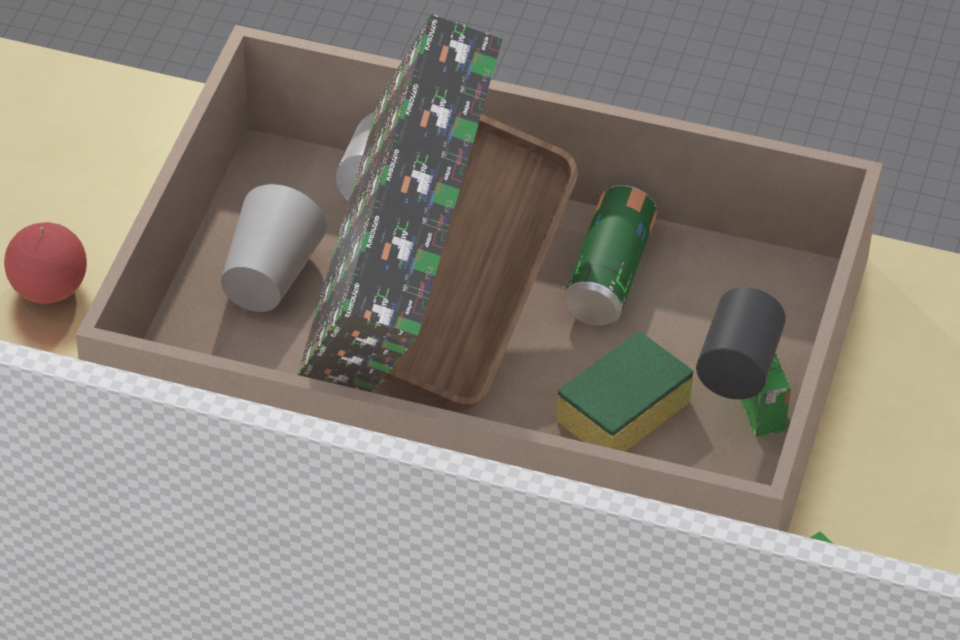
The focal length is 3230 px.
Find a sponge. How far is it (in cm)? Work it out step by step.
Position in the image: (625, 394)
Endpoints: (598, 360), (651, 430)
Size in pixels = √((651 - 598)² + (430 - 360)²) = 88 px
Physical size ≈ 7.5 cm
Distance from the camera = focal length × physical size / size in pixels = 3230 × 7.5 / 88 = 275.3 cm
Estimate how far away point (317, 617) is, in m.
2.375
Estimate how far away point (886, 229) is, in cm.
403.7
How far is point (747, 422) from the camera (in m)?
2.779
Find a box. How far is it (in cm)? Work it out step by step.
Position in the image: (401, 206)
Endpoints: (347, 386), (456, 23)
Size in pixels = √((456 - 347)² + (386 - 23)²) = 379 px
Physical size ≈ 31.7 cm
Distance from the camera = focal length × physical size / size in pixels = 3230 × 31.7 / 379 = 270.2 cm
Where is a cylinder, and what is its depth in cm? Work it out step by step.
Position in the image: (741, 343)
Endpoints: (723, 396), (758, 289)
Size in pixels = √((758 - 723)² + (396 - 289)²) = 113 px
Physical size ≈ 9.5 cm
Distance from the camera = focal length × physical size / size in pixels = 3230 × 9.5 / 113 = 271.5 cm
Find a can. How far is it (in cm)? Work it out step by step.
Position in the image: (610, 255)
Endpoints: (582, 245), (637, 265)
Size in pixels = √((637 - 582)² + (265 - 245)²) = 59 px
Physical size ≈ 5.2 cm
Distance from the camera = focal length × physical size / size in pixels = 3230 × 5.2 / 59 = 284.7 cm
